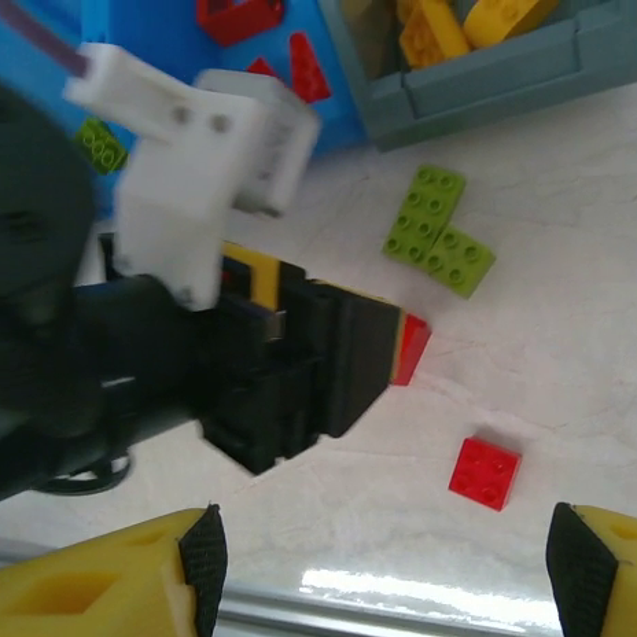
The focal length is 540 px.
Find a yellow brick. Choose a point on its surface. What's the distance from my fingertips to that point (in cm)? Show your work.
Where the fingertips would meet: pixel (385, 534), depth ≈ 9.3 cm
Yellow brick: pixel (494, 21), depth ≈ 32.8 cm
Ahead = object depth − fingertip depth = 32.8 − 9.3 = 23.5 cm
Right of the fingertips ≈ 7.1 cm
Down from the fingertips ≈ -22.5 cm
Straight-line distance = √(ahead² + right² + down²) = √(23.5² + 7.1² + (-22.5)²) = 33.3 cm
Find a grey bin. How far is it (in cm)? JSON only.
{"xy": [585, 51], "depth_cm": 27.0}
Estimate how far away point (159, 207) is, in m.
0.176
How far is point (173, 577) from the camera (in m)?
0.073
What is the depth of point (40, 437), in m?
0.143
